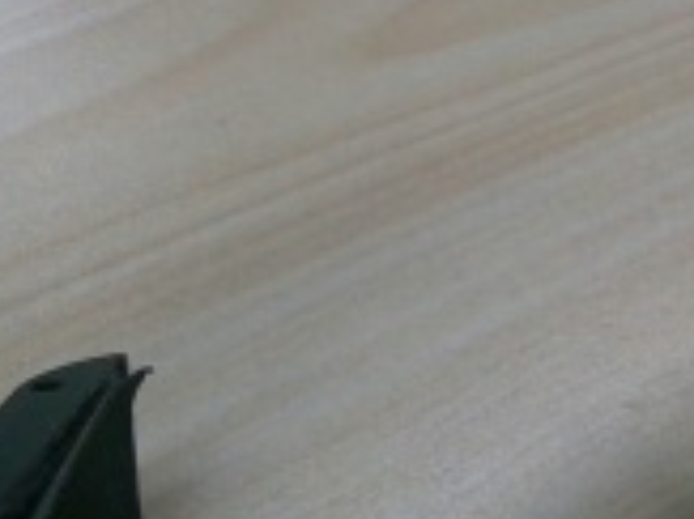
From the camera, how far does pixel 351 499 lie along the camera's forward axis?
105 mm

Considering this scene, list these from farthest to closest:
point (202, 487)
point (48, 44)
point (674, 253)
1. point (48, 44)
2. point (674, 253)
3. point (202, 487)

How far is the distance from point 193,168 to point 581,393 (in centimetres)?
6.2

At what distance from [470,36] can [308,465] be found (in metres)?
0.08

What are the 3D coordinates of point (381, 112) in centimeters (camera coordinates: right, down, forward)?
(0.5, -2.2, 14.1)

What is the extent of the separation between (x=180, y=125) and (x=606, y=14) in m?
0.07

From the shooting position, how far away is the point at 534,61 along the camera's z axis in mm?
147

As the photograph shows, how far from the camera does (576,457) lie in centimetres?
10.8

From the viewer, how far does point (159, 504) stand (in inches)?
4.11

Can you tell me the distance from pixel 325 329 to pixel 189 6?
66 mm

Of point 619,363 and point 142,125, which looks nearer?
point 619,363

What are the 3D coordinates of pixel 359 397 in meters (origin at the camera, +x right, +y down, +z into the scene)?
(0.002, 0.017, 0.112)

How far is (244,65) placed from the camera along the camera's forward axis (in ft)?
0.48

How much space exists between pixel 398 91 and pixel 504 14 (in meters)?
0.03

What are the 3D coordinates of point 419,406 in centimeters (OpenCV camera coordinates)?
(0.9, 1.8, 11.2)

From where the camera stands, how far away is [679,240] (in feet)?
0.42

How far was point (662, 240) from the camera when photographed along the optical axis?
127mm

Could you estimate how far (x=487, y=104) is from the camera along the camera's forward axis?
0.14m

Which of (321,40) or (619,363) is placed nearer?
(619,363)

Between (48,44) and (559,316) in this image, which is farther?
(48,44)

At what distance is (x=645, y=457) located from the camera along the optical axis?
0.353ft

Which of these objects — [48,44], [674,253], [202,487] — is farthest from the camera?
[48,44]

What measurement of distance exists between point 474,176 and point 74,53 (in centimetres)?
6.6
